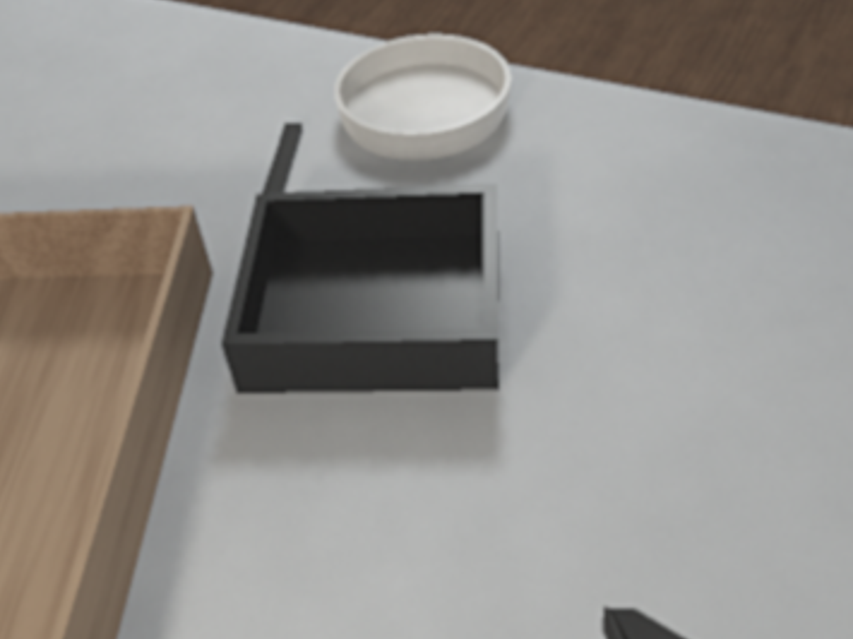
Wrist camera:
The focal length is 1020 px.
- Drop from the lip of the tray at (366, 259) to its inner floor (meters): 0.021 m
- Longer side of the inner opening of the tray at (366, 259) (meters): 0.085 m
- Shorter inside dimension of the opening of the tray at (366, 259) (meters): 0.073 m
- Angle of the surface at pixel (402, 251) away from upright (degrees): 89 deg
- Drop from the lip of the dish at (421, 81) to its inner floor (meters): 0.013 m
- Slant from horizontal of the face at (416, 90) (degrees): 0 deg
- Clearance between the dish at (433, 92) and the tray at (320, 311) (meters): 0.050 m
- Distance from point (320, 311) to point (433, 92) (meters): 0.151 m
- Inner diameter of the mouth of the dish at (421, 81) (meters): 0.075 m
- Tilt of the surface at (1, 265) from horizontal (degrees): 89 deg
